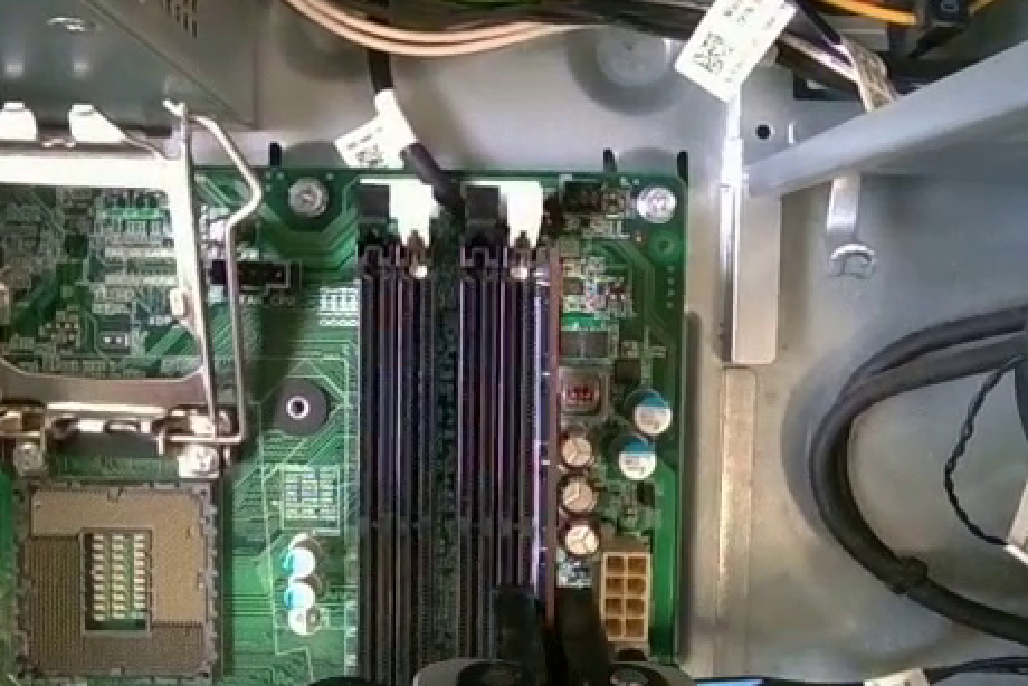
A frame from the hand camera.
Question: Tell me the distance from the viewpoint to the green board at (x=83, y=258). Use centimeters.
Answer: 18 centimeters.

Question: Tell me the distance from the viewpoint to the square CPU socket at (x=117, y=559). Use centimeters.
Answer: 18 centimeters.

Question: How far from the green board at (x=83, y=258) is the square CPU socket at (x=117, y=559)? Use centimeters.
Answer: Approximately 6 centimeters.

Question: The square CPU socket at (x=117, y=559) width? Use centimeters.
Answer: Maybe 4 centimeters.

